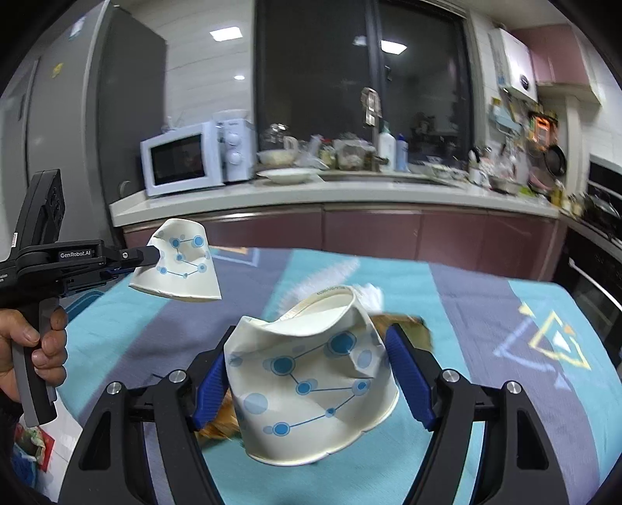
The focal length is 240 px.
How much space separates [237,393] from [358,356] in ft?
0.178

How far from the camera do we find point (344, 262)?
43.3 cm

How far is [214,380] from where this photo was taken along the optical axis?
0.079 m

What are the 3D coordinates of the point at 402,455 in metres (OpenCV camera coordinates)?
(0.075, 0.155, 0.142)

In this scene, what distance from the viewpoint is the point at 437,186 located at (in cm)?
85.1

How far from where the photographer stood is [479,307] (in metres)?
0.298

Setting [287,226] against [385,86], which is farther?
[385,86]

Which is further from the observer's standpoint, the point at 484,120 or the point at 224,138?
the point at 484,120

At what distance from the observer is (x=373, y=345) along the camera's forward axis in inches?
3.99

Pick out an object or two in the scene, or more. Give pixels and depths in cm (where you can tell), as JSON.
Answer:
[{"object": "oven", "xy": [594, 256]}, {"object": "kitchen counter", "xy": [330, 194], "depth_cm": 68.8}, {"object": "microwave", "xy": [195, 159], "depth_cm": 73.6}, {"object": "fridge", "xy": [77, 129]}, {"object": "foil wrapper", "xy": [419, 333]}]

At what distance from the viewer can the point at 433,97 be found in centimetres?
114.7

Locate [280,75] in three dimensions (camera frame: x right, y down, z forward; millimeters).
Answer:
(-181, -1093, 1009)

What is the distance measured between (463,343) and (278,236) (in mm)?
598

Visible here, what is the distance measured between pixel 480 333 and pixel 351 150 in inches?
41.36

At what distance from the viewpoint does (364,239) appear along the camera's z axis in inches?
29.93

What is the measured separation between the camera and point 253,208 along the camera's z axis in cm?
69.1

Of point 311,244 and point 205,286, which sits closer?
point 205,286
